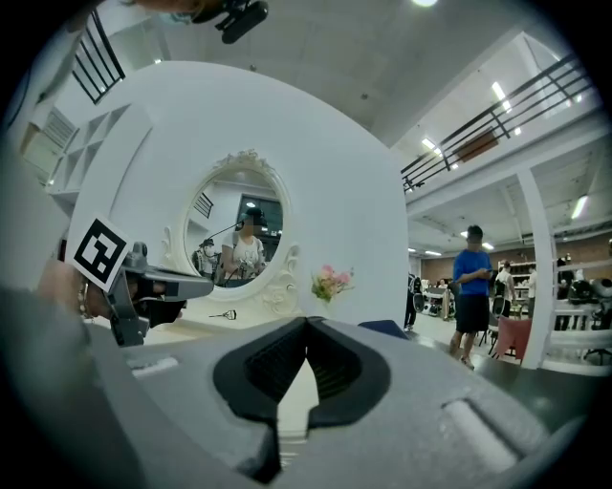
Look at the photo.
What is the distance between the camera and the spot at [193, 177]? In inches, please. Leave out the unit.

22.0

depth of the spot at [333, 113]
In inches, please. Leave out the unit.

34.6

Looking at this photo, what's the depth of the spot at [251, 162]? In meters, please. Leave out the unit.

0.630

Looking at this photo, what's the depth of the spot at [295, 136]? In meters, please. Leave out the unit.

0.740

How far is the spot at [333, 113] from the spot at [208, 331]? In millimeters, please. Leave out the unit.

1534

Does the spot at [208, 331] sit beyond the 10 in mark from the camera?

Yes

